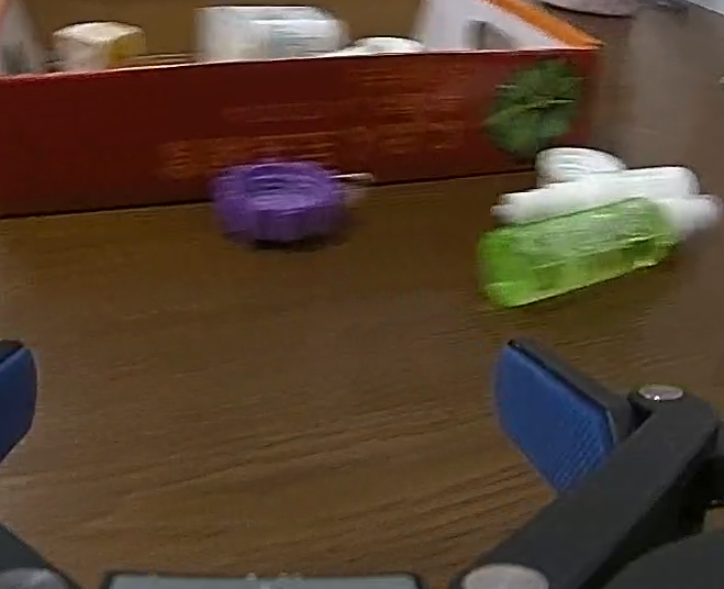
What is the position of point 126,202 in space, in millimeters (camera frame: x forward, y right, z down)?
(379, -112, -42)

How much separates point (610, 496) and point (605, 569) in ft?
0.04

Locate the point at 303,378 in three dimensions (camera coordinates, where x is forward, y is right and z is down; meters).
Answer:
(0.288, -0.020, 0.030)

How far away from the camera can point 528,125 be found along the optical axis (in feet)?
1.42

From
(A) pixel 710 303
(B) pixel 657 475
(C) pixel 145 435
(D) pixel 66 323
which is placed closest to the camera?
(B) pixel 657 475

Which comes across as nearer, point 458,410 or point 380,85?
point 458,410

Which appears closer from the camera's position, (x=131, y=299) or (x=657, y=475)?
(x=657, y=475)

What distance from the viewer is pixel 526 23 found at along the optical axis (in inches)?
19.18

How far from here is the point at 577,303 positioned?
0.34 m

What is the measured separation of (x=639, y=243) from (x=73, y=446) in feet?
0.80

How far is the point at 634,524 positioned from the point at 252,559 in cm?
16.2

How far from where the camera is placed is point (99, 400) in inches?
10.53

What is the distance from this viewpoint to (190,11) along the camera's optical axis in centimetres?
54.9

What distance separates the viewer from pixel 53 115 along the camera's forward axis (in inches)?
13.44

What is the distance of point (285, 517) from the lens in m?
0.23

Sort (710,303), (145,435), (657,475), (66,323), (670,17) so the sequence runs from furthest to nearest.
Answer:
(670,17), (710,303), (66,323), (145,435), (657,475)

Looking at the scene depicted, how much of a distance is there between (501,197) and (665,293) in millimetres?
107

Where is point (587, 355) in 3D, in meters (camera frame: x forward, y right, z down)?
(0.309, 0.087, 0.025)

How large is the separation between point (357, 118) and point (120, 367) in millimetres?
178

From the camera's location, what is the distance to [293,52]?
1.725ft

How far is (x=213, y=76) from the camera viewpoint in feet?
1.17

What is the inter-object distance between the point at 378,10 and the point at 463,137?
0.734 ft
